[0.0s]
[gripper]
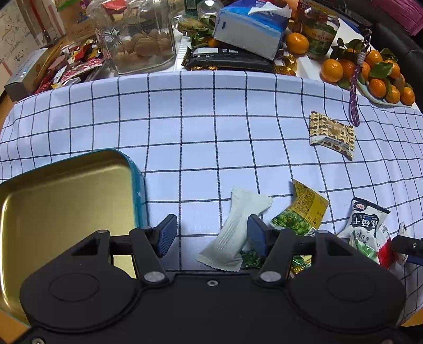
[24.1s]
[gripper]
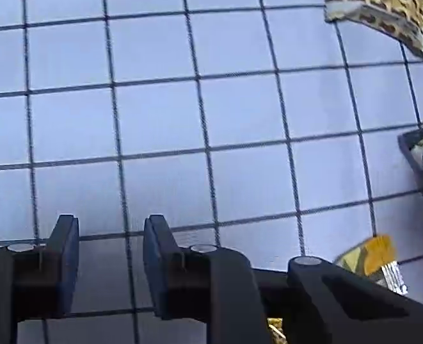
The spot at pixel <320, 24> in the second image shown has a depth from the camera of 24.9 cm.
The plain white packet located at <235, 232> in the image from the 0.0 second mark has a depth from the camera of 16.6 cm.
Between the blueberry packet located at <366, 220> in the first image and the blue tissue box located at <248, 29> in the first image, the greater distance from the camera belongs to the blue tissue box.
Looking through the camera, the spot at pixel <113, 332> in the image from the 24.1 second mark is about 20.9 cm away.
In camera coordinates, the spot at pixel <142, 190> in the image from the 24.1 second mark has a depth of 21.9 cm.
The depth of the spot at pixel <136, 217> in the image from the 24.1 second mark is 21.8 cm.
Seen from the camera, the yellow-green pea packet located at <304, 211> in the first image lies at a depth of 16.5 cm.
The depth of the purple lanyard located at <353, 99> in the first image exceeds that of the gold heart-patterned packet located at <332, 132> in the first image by 3.4 cm.
